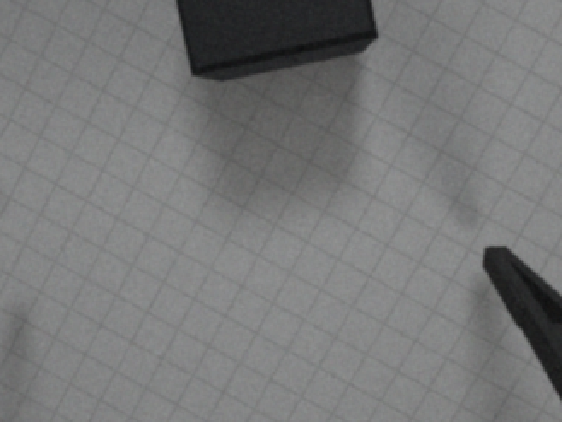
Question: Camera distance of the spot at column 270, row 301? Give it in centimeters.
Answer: 13.4 centimeters

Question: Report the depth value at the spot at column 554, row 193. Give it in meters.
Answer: 0.123 meters

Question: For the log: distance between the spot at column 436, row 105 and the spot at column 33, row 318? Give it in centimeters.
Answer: 11.2 centimeters

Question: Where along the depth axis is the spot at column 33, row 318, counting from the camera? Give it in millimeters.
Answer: 139 millimeters

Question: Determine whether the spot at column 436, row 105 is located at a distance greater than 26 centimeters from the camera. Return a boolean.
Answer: false

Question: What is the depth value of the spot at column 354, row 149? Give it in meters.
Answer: 0.124 meters

